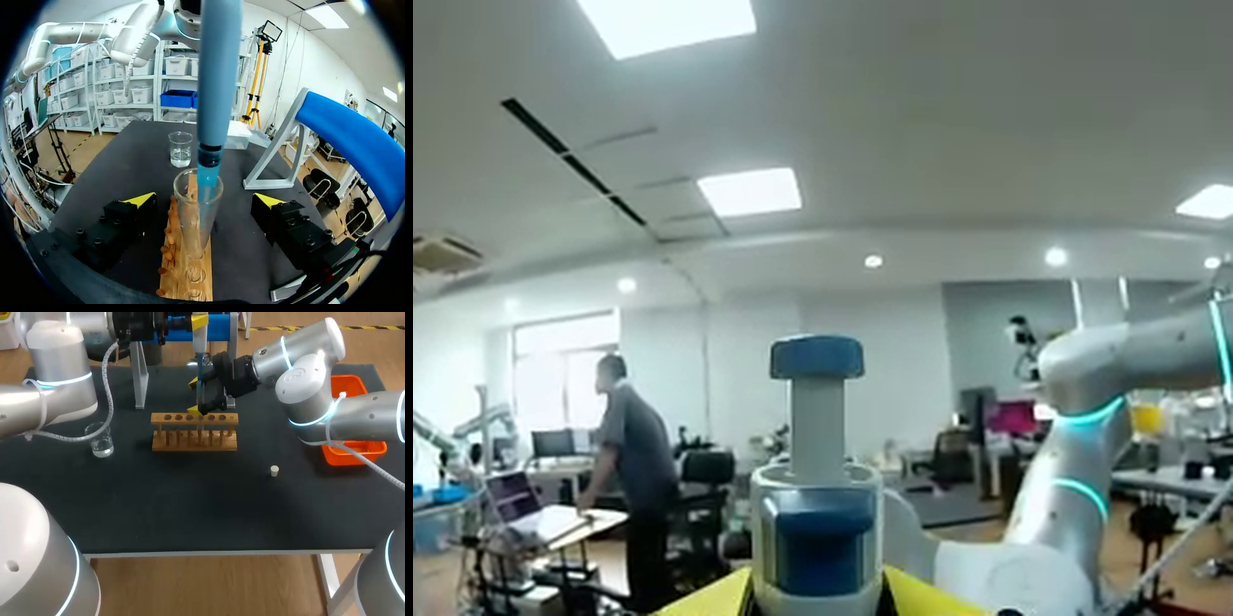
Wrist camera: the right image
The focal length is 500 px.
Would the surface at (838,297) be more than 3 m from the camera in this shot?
Yes
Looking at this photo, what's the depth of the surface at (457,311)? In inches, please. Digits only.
176.8
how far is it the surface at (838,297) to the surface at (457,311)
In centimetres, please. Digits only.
429.6
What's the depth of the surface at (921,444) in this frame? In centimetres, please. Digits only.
511.1
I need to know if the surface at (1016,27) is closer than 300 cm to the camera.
Yes
